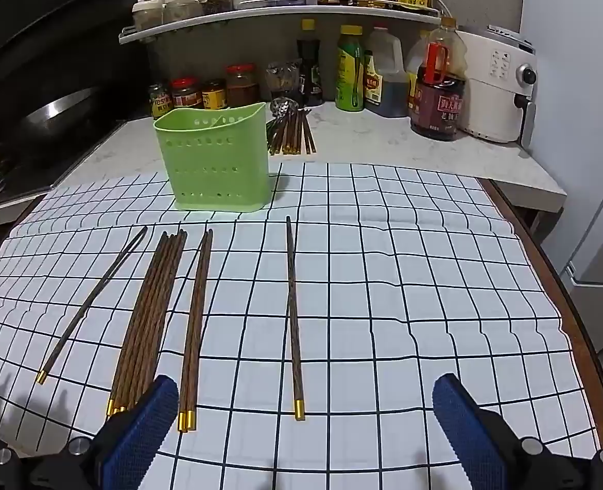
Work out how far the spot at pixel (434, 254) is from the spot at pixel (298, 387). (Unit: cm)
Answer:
23.2 centimetres
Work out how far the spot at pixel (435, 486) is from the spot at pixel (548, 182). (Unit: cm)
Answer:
69.7 centimetres
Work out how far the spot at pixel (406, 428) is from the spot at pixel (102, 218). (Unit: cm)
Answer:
49.9 centimetres
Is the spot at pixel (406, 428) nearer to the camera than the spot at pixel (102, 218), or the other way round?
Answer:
the spot at pixel (406, 428)
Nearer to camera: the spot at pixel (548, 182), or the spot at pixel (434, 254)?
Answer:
the spot at pixel (434, 254)
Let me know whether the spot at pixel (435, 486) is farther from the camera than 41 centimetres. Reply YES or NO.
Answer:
NO
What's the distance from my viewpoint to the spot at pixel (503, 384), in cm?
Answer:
23.0 centimetres
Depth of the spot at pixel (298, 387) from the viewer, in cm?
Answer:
24.0 centimetres
